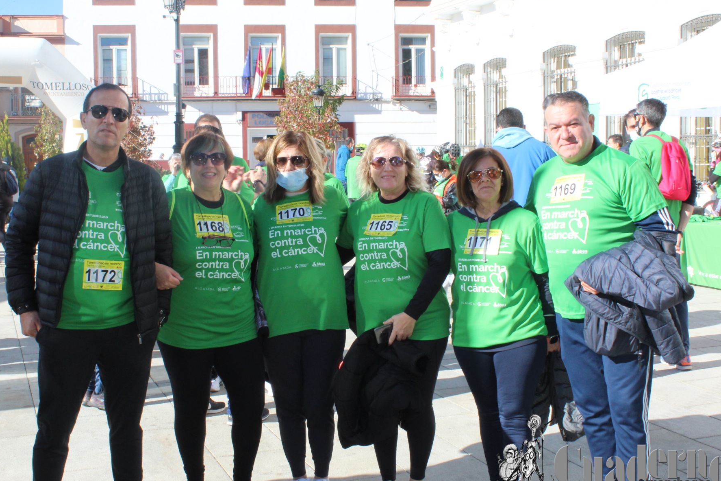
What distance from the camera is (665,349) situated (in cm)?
290

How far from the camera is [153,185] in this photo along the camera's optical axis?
313cm

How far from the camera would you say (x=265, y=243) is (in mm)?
3419

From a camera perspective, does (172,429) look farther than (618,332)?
Yes

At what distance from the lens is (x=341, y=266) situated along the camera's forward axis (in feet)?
11.3

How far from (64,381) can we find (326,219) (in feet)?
4.51

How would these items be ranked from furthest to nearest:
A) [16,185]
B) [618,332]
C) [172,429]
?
[16,185]
[172,429]
[618,332]

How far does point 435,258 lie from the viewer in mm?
3237

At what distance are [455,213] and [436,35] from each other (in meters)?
17.2

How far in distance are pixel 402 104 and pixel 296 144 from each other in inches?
1038

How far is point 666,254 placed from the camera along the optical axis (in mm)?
2943

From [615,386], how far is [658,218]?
74 cm

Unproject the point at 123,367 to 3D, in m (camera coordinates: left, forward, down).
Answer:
(1.04, 3.07, 0.55)

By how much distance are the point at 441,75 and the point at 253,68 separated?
35.4ft

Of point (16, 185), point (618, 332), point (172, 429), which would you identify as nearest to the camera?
point (618, 332)

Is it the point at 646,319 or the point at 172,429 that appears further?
the point at 172,429

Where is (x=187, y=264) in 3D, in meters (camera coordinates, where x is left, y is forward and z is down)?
(0.79, 3.22, 0.11)

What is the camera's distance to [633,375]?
3033 mm

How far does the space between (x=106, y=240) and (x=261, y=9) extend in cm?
2693

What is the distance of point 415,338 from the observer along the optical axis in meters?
3.27

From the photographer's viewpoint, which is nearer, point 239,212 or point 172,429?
point 239,212

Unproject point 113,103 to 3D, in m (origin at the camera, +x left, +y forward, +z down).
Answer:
(1.08, 3.06, -0.60)

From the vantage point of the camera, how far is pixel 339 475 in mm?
3809
